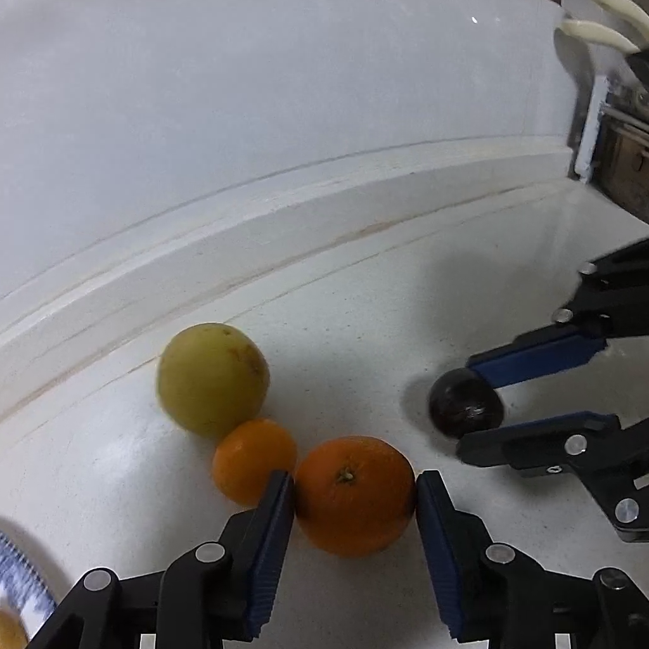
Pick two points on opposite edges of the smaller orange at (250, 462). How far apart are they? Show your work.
Physical size ≈ 3.4 cm
Edge pixels: (218, 489), (288, 431)
Size in the image = √((288 - 218)² + (489 - 431)²) = 91 px
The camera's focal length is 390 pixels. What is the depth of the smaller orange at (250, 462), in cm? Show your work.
Distance from the camera = focal length · physical size / size in the image = 390 · 3.4 / 91 = 14.6 cm
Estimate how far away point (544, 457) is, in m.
0.114
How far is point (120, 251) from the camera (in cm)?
18.6
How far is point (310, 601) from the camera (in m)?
0.125
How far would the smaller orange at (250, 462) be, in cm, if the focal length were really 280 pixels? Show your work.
Distance from the camera = focal length · physical size / size in the image = 280 · 3.4 / 91 = 10.5 cm
